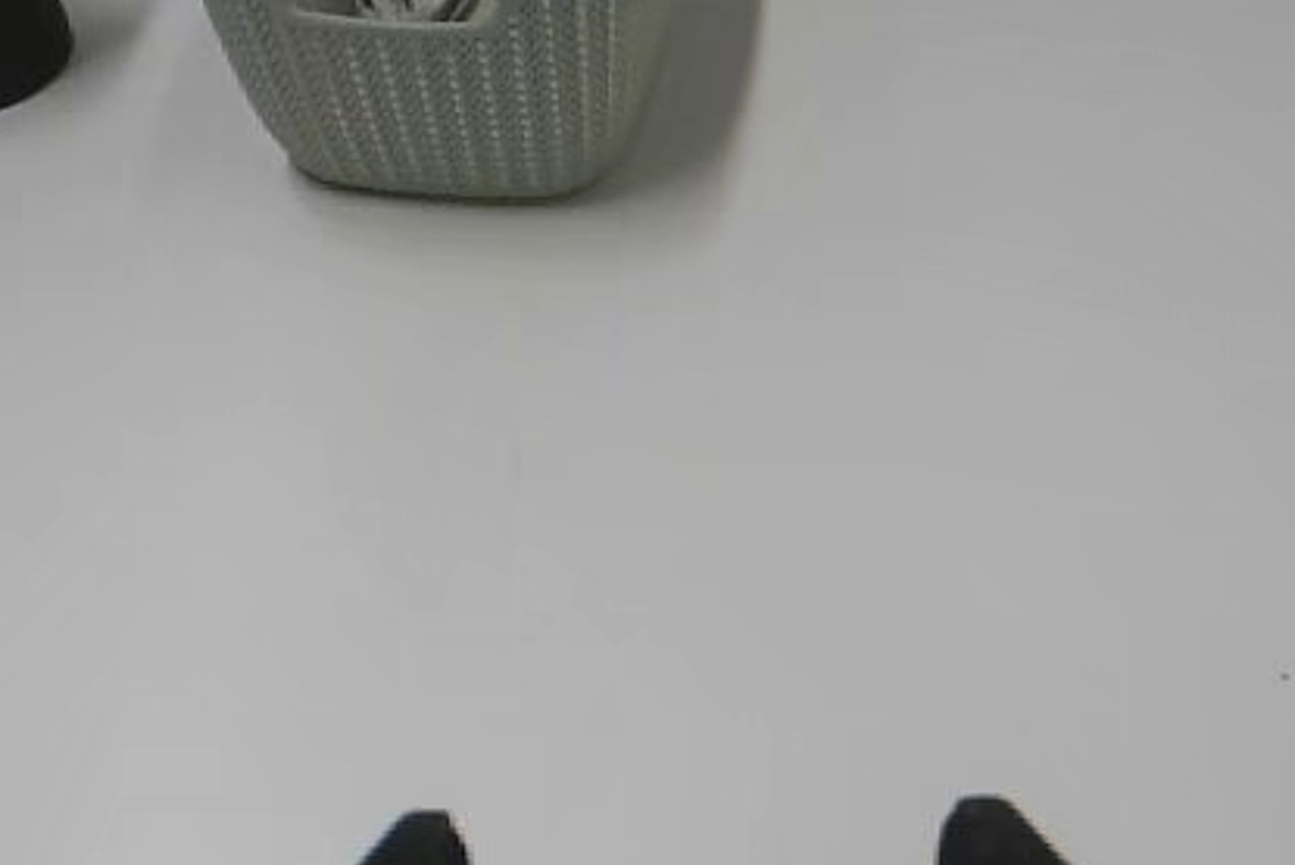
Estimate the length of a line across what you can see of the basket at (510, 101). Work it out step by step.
Actual size ~ 13.8 cm
Edge pixels: (229, 56), (656, 56)
Apparent size = 656 - 229 = 427 px
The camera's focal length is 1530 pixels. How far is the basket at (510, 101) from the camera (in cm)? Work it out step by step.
Depth = focal length * actual size / apparent size = 1530 * 13.8 / 427 = 49.4 cm
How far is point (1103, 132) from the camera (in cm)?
54.6
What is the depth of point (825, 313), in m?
0.489
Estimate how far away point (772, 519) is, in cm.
43.7
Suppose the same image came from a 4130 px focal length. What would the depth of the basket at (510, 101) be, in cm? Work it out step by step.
Depth = focal length * actual size / apparent size = 4130 * 13.8 / 427 = 133.5 cm
